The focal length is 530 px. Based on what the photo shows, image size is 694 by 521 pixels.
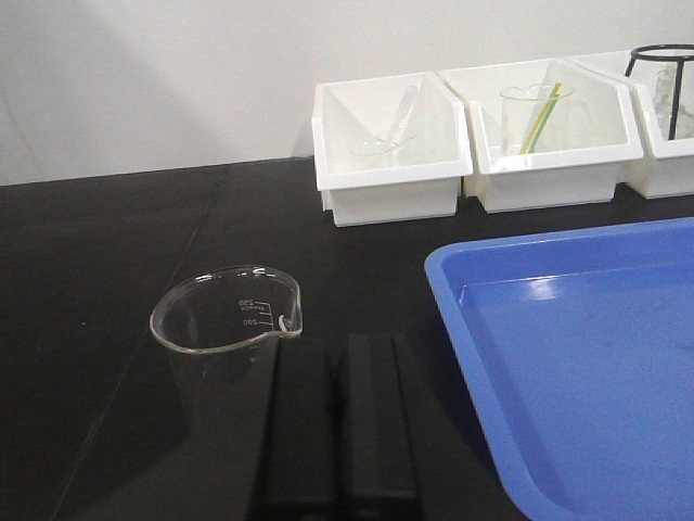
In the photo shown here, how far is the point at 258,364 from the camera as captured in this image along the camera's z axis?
0.334ft

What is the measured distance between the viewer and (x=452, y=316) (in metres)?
0.36

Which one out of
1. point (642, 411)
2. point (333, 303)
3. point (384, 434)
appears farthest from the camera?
point (333, 303)

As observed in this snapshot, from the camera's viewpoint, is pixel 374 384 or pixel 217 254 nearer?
pixel 374 384

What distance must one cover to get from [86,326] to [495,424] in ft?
1.13

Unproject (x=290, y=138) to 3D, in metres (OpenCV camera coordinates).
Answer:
(-0.068, -0.149, 0.796)

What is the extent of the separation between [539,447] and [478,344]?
92 mm

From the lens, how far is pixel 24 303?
502 mm

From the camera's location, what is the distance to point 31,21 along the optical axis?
2.379 ft

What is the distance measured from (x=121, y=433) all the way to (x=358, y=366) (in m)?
0.30

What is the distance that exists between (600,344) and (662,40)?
57.0 cm

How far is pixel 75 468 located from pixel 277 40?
58.5cm

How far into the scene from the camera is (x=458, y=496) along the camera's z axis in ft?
0.22

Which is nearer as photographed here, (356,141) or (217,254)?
(217,254)

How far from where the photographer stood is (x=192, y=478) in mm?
69

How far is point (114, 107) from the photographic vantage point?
0.78 metres

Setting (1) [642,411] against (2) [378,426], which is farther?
(1) [642,411]

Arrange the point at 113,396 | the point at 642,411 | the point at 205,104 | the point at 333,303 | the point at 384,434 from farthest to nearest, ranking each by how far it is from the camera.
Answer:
the point at 205,104, the point at 333,303, the point at 113,396, the point at 642,411, the point at 384,434

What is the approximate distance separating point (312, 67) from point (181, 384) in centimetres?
57.5

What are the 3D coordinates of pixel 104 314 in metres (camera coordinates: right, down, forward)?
(-0.201, 0.066, 0.470)

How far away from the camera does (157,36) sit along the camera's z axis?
0.73 m

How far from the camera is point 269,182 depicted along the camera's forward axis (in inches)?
28.14

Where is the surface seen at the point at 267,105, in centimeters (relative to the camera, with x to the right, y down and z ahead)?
(-9.9, -19.2, 77.6)
